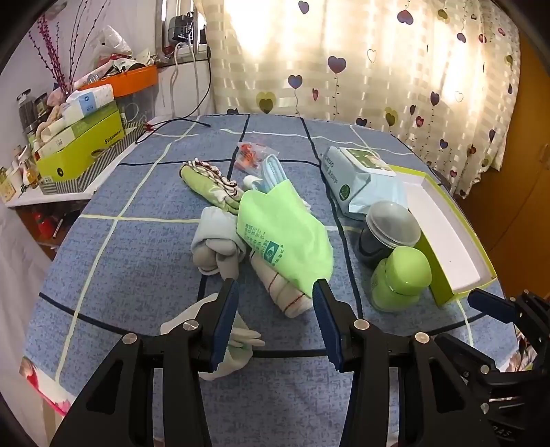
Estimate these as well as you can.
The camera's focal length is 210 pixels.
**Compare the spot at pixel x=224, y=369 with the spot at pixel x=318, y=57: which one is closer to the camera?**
The spot at pixel x=224, y=369

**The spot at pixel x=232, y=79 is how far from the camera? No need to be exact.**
522 mm

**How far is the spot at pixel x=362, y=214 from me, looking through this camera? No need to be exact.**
264 mm

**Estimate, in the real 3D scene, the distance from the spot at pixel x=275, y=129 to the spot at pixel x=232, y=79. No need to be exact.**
243 mm

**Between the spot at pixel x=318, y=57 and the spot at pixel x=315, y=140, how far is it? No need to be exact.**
350 mm

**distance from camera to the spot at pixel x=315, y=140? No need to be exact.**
472 mm

